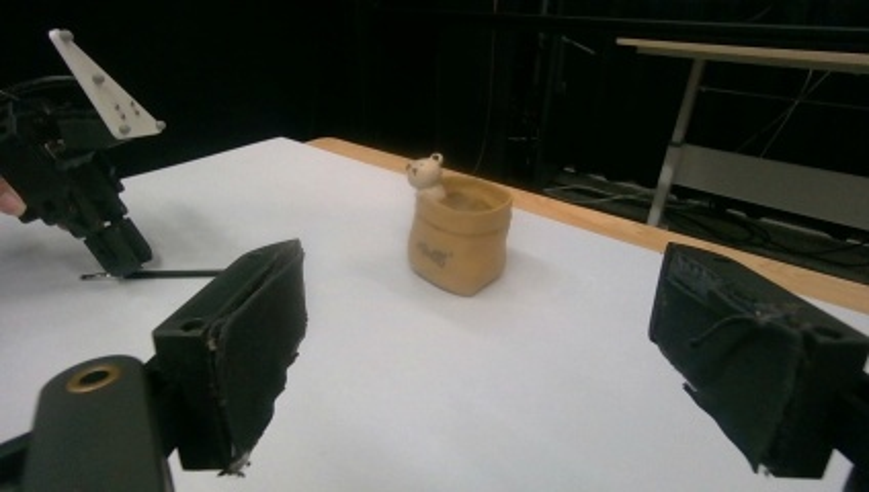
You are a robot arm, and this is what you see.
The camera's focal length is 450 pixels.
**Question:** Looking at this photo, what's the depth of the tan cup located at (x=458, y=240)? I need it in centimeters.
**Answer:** 33.9cm

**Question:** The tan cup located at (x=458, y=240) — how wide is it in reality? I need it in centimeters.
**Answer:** 7.8cm

